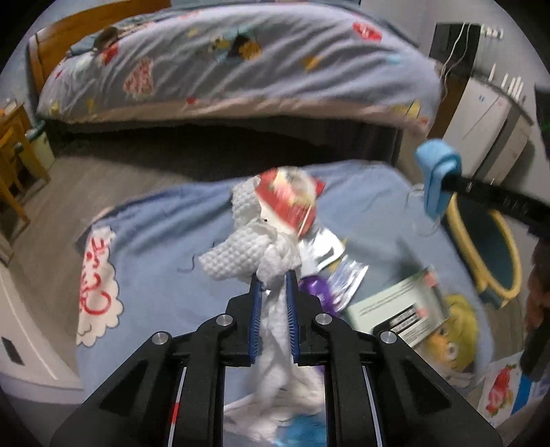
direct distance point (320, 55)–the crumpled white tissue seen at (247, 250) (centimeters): 45
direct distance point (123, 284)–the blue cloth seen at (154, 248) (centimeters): 6
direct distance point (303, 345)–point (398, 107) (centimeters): 40
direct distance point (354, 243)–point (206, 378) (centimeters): 23
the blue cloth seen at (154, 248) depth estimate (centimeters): 21
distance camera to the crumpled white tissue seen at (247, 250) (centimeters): 11
